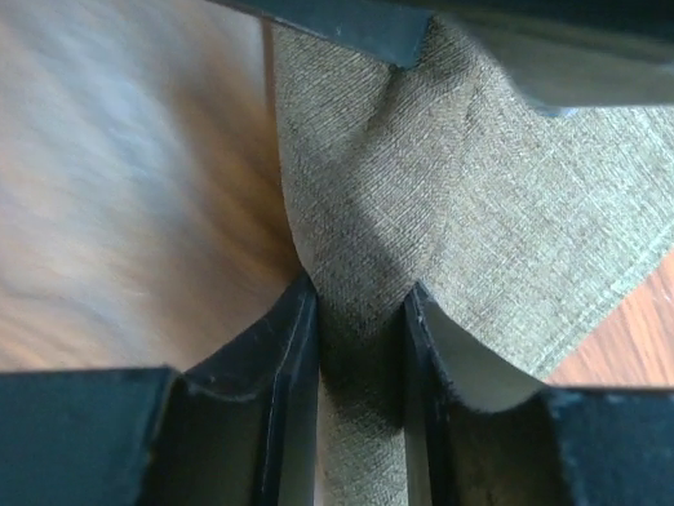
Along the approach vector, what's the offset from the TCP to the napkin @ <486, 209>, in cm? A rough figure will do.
About 2 cm

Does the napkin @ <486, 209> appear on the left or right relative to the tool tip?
Right

